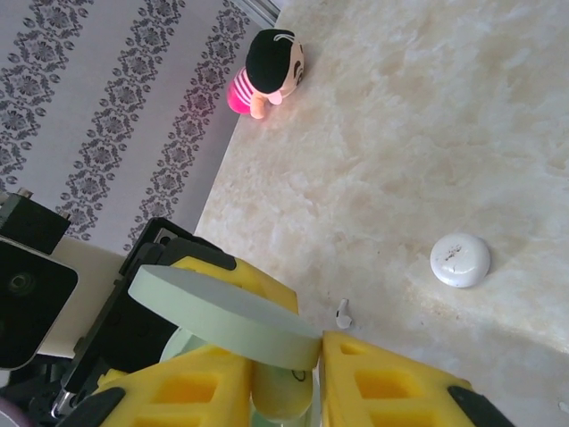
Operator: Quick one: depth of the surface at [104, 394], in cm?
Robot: 6.2 centimeters.
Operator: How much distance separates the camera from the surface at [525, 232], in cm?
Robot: Roughly 29.1 centimeters from the viewpoint.
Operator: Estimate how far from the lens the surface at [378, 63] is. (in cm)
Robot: Around 48.2 centimeters.
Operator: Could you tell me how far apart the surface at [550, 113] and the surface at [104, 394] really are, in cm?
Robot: Somewhere around 38.0 centimeters.
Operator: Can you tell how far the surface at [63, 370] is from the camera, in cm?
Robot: 24.3 centimeters, roughly.
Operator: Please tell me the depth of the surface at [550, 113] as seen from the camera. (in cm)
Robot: 30.5 centimeters.
